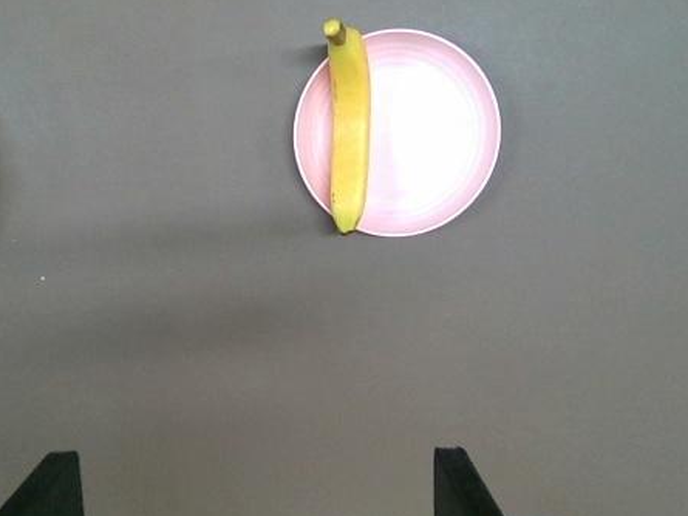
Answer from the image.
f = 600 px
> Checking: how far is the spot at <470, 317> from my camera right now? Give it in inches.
It's 25.2 inches away.
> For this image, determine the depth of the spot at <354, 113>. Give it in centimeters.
About 55.4 centimeters from the camera.
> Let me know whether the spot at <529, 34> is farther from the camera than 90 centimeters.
No
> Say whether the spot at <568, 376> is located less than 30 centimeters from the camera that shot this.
No
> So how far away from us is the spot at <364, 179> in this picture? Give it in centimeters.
I'd estimate 56.9 centimeters.
